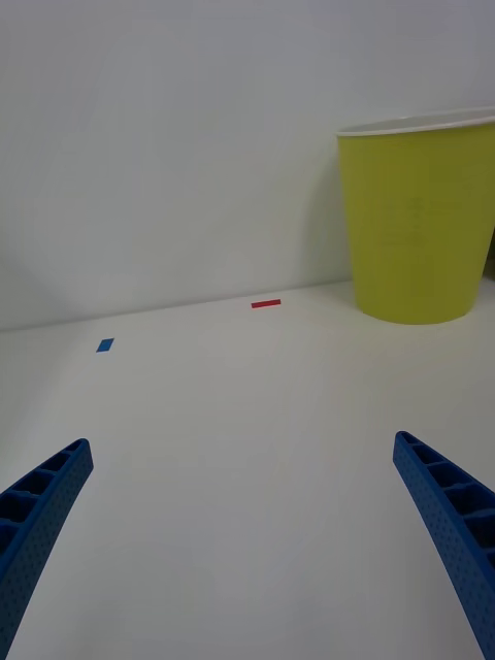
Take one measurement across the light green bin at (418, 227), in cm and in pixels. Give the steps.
Real size ≈ 28.2 cm
Edge pixels: (414, 118), (439, 321)
Size in pixels = √((439 − 414)² + (321 − 118)²) = 205 px
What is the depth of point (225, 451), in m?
0.37
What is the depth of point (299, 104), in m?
0.54
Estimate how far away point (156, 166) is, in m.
0.57
